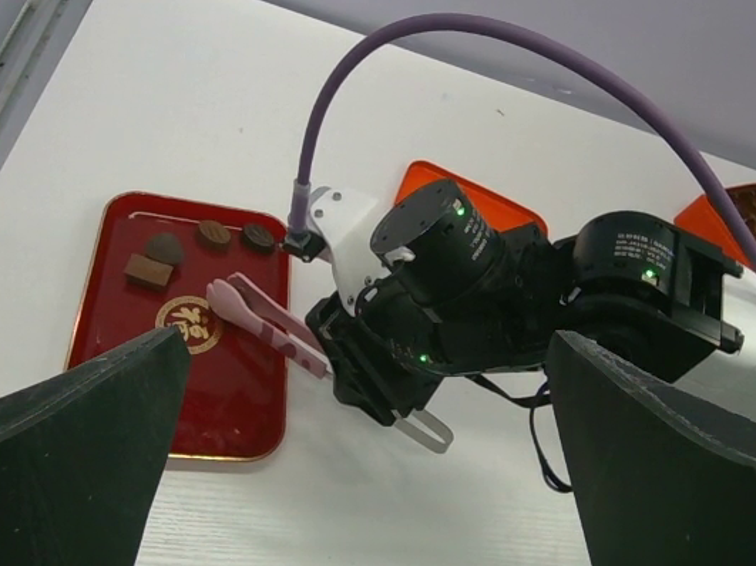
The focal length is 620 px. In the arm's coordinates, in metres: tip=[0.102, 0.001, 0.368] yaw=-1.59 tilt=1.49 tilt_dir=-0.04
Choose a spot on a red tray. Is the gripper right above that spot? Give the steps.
Red tray: pixel (235, 398)
Spot straight below the gripper: (209, 564)
Offset right in the picture ≈ 0.000 m
Offset up in the picture ≈ 0.126 m
Picture right, in the arm's axes = (cos(yaw), sin(yaw)) = (cos(-1.59), sin(-1.59)) = (-0.019, -1.000)
Picture up, in the arm's axes = (-sin(yaw), cos(yaw)) = (1.000, -0.019)
Move = offset right × picture right + offset up × picture up = 0.000 × (-0.019, -1.000) + 0.126 × (1.000, -0.019) = (0.126, -0.002) m
Goal = tip + move = (0.102, 0.001) + (0.126, -0.002) = (0.228, -0.001) m
Distance to move = √(0.126² + (-0.002)²) = 0.126 m
Lined up (within 0.02 m)? 0.126 ≥ 0.02, so no
